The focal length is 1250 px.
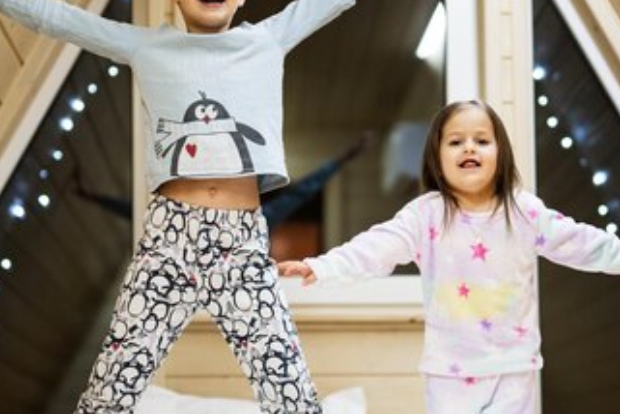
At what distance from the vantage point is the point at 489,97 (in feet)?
9.12

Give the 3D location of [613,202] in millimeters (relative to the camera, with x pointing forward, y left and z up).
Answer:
(2845, -690, 11)

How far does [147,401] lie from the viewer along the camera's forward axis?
95.4 inches

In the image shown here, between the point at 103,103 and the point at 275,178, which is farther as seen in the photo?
the point at 103,103

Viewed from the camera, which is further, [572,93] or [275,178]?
[572,93]

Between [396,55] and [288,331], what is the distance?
1069 millimetres

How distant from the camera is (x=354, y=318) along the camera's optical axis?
2688 millimetres

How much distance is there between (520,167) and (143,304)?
43.1 inches

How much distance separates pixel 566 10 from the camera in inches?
114

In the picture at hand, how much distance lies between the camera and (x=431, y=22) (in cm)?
289

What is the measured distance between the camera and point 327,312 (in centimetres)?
268

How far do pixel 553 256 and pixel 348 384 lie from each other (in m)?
0.74

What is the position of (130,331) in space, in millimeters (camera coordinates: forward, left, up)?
(1947, 279, -194)

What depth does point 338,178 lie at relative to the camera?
2.83 m

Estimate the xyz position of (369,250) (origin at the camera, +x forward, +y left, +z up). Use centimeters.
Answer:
(205, -10, -7)

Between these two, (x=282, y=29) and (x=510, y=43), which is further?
(x=510, y=43)

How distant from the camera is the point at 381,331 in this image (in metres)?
2.71

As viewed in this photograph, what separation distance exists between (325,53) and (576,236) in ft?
3.28

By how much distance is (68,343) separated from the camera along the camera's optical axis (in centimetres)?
275

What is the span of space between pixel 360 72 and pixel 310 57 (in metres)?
0.12

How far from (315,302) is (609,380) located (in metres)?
0.69
